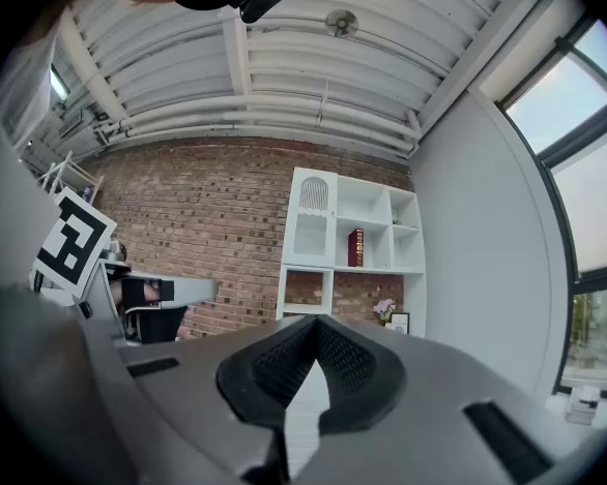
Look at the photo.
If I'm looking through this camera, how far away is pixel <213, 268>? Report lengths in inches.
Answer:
43.8 in or so.
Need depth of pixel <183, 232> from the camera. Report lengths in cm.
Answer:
Close to 115.4 cm.
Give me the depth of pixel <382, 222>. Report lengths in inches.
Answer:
That's 38.3 in.
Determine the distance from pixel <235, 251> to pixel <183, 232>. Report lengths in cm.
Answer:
My estimate is 51.5 cm.
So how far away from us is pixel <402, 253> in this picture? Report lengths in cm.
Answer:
It's roughly 115.9 cm from the lens.
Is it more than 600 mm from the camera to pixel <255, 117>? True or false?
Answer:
True.
